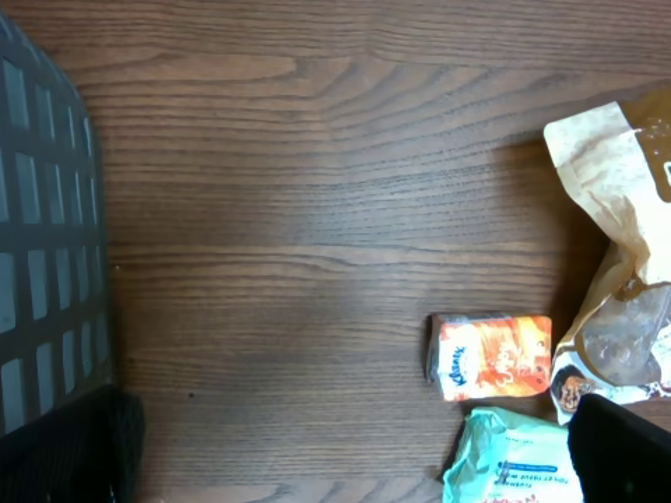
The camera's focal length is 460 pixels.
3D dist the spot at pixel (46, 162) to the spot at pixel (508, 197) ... 10.5 inches.
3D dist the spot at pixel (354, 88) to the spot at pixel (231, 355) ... 7.7 inches.
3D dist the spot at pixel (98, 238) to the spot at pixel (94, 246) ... 0.6 inches.
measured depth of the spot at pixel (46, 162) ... 7.6 inches.
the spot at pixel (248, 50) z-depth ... 11.6 inches.
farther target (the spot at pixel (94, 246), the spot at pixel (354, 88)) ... The spot at pixel (354, 88).
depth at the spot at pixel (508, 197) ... 12.2 inches.
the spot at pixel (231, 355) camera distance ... 11.9 inches.
